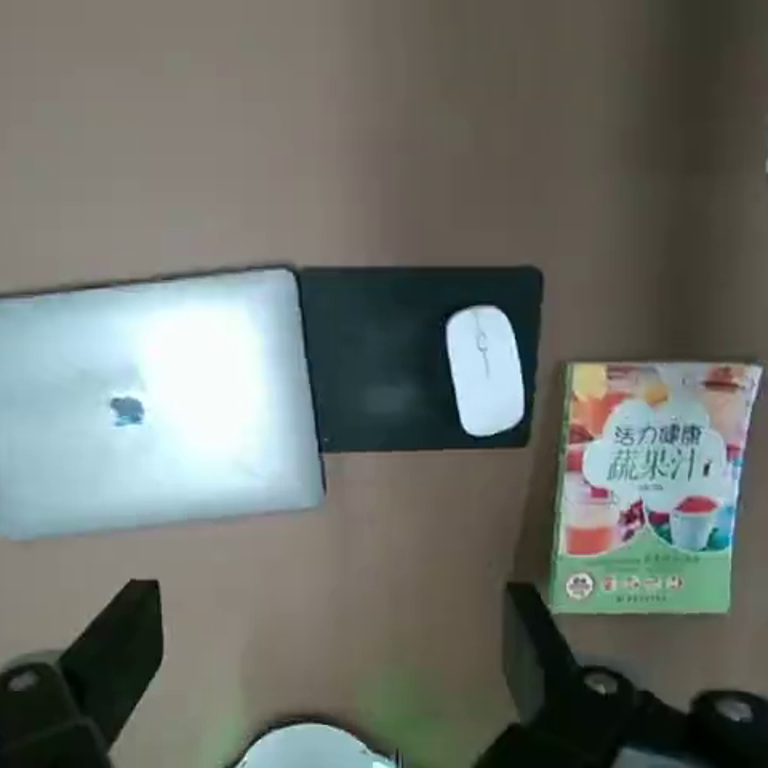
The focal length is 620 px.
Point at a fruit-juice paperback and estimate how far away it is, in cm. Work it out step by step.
Location: (652, 431)
Edge pixels: (644, 612), (664, 363)
Span in the image = sqrt((664 - 644)^2 + (612 - 363)^2) = 250 px
Real span ≈ 24.0 cm
Distance = focal length * real span / span in the image = 620 * 24.0 / 250 = 59.5 cm
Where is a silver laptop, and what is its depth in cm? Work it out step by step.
Location: (144, 404)
Edge pixels: (108, 289), (134, 526)
Span in the image = sqrt((134 - 108)^2 + (526 - 289)^2) = 238 px
Real span ≈ 20.9 cm
Distance = focal length * real span / span in the image = 620 * 20.9 / 238 = 54.4 cm
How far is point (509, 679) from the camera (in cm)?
13.3
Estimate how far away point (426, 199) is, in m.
0.495
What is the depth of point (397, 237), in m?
0.502
